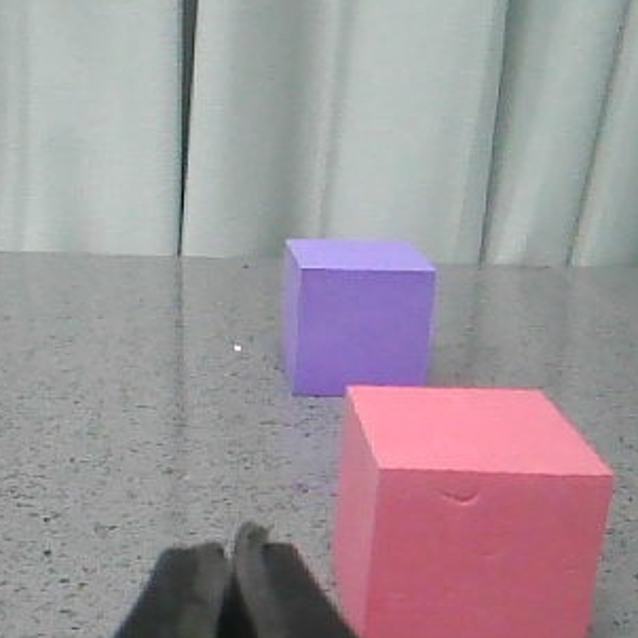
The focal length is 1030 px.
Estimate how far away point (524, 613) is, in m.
0.271
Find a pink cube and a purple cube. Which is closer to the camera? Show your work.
Pink cube: pixel (474, 493), depth ≈ 25.8 cm
Purple cube: pixel (358, 294), depth ≈ 45.5 cm
Compare the depths: 25.8 < 45.5
Closer: pink cube
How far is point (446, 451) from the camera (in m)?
0.266
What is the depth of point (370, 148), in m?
0.706
